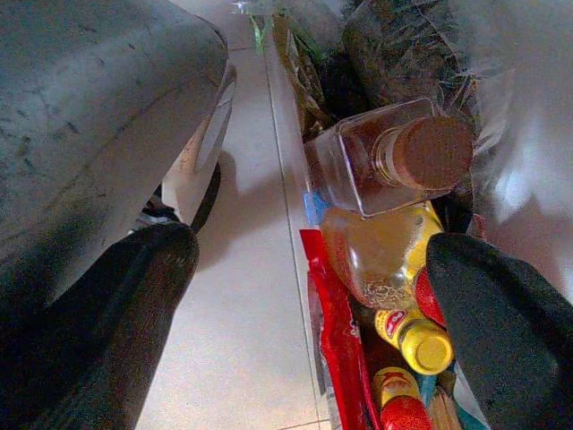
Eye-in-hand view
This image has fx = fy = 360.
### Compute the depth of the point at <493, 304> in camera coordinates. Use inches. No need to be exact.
3

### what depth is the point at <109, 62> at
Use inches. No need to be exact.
3

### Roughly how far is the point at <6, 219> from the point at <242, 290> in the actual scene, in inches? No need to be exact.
22

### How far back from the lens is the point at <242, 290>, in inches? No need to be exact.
24

